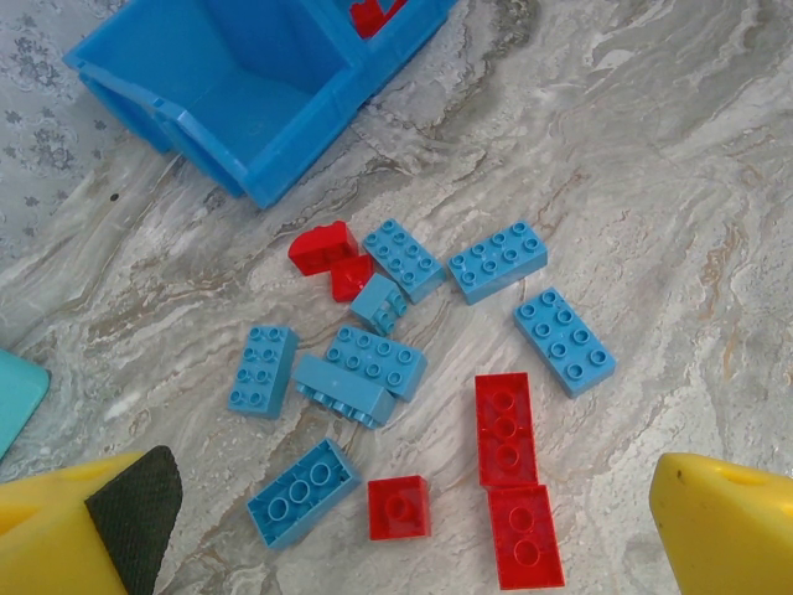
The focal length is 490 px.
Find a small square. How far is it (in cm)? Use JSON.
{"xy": [399, 508], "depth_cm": 27.5}
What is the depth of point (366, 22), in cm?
49.5
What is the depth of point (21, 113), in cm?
49.1
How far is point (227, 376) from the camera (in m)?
0.370
